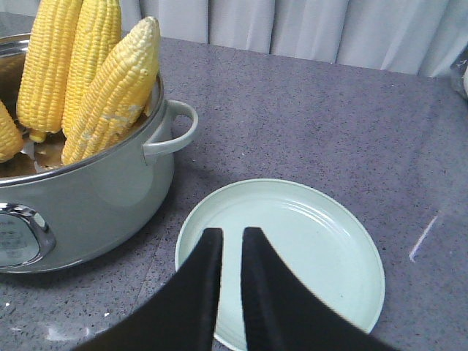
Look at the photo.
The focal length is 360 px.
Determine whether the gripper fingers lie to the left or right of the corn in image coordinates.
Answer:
right
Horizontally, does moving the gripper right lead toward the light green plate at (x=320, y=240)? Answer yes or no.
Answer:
yes
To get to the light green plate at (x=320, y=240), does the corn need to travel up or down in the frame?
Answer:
down
